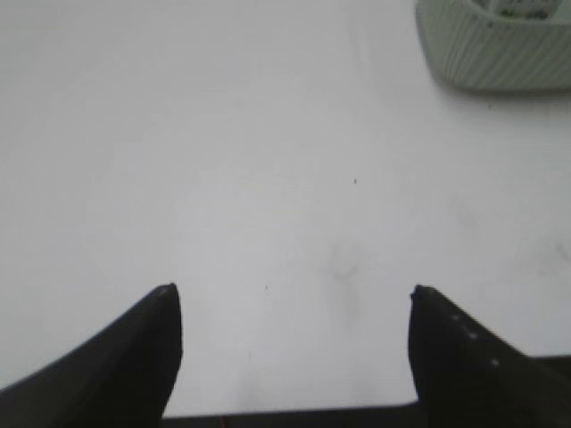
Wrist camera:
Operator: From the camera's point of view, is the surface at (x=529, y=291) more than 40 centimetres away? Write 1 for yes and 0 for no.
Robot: 0
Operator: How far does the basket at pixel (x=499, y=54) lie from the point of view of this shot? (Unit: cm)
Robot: 34.2 centimetres
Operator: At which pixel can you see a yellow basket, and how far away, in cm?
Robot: The camera can't see the yellow basket from here.
